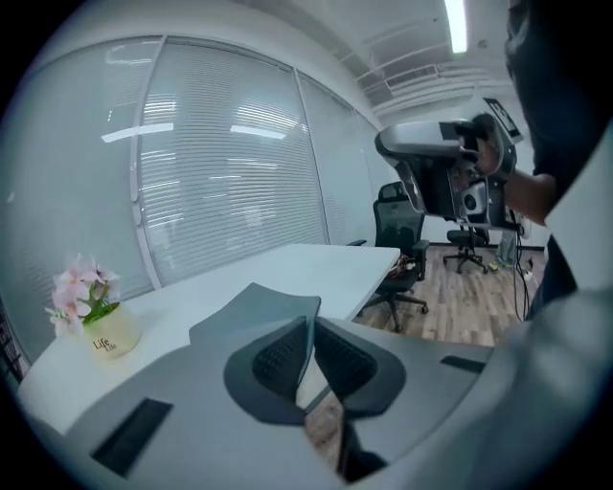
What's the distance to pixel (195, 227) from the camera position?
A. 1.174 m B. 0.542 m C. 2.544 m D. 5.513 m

B. 0.542 m

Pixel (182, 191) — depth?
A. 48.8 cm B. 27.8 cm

A. 48.8 cm

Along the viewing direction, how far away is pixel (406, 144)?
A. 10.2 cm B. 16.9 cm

A. 10.2 cm

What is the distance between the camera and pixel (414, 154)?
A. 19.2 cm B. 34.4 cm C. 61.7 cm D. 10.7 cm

D. 10.7 cm

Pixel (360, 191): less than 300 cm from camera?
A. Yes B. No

A. Yes

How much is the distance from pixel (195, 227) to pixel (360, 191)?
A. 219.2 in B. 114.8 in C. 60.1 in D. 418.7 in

C. 60.1 in

